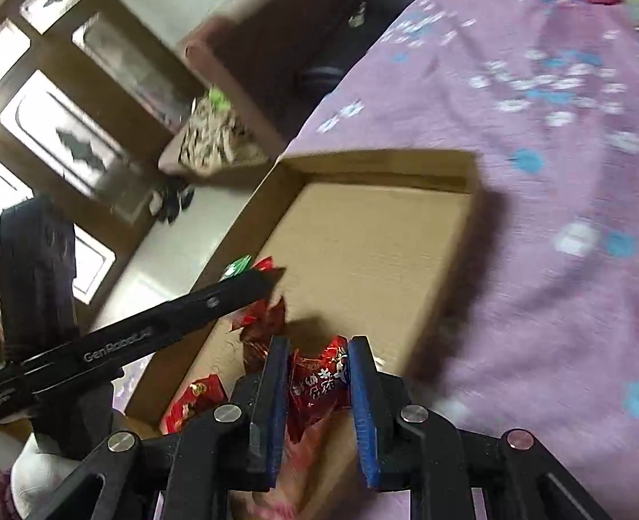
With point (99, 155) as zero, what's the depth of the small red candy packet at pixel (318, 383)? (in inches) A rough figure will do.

Approximately -90 inches.

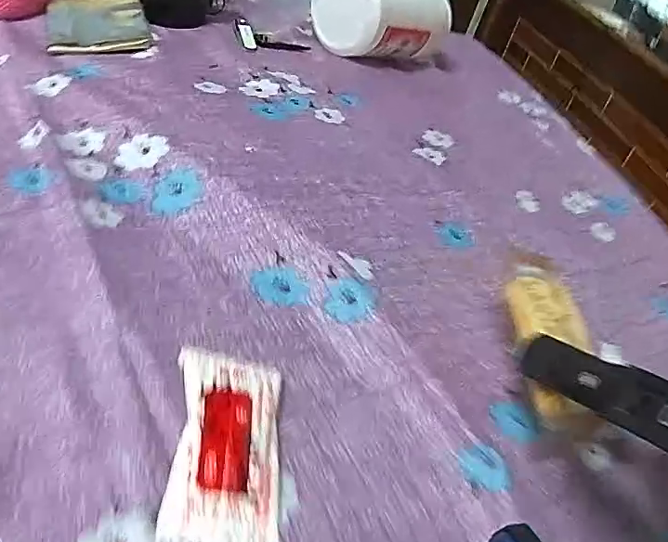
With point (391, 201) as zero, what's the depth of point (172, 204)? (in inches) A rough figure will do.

Approximately -3 inches.

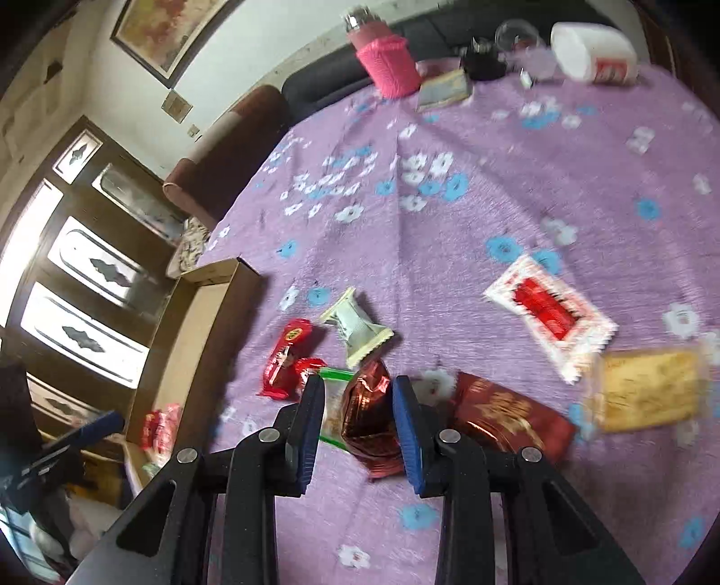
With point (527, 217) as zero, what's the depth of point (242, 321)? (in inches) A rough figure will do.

Approximately 5 inches.

